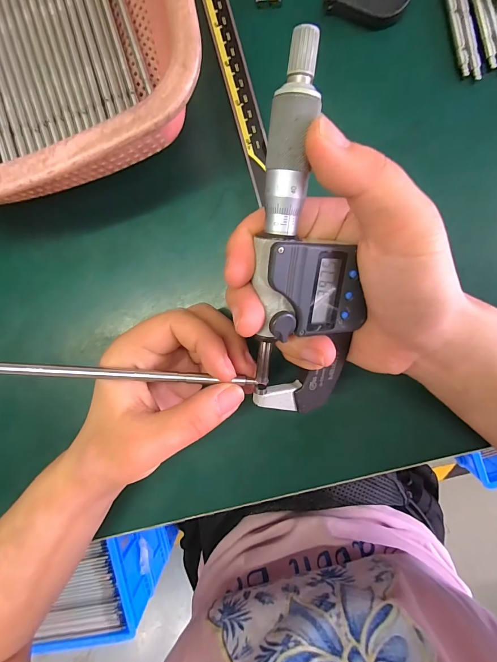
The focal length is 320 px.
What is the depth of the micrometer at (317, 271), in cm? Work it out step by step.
Edge pixels: (309, 24), (309, 411)
Actual size ≈ 16.9 cm
Size in pixels = 411 - 24 = 387 px
Distance from the camera = focal length * actual size / size in pixels = 320 * 16.9 / 387 = 14.0 cm
